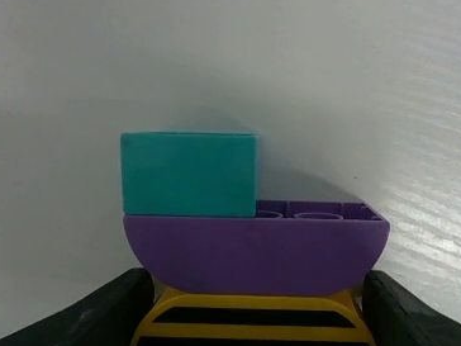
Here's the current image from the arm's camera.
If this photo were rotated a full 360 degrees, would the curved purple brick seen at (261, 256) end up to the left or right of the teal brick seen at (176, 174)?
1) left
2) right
2
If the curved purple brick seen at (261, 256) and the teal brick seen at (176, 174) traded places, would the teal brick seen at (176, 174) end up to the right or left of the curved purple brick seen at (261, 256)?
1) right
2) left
1
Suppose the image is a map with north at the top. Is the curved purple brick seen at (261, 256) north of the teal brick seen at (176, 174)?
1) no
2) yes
1
